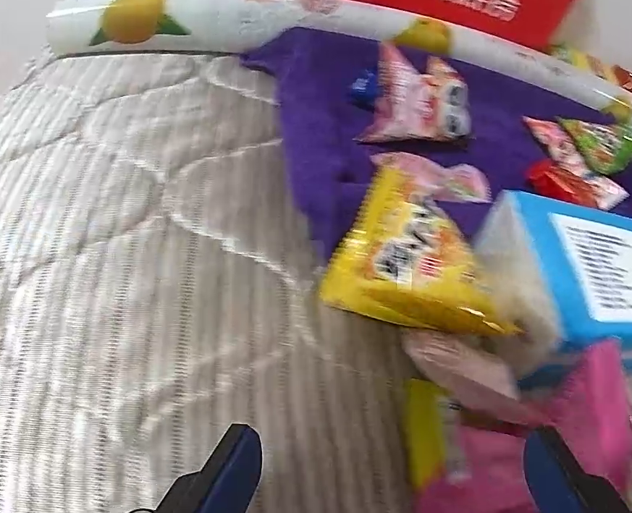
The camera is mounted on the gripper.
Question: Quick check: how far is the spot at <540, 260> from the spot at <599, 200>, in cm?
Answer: 17.8

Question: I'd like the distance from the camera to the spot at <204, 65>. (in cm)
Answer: 34.2

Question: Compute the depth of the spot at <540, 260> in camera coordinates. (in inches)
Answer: 7.2

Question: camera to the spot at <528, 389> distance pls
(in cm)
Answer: 20.0

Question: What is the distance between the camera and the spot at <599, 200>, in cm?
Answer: 30.2

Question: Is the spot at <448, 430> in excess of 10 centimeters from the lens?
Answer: yep

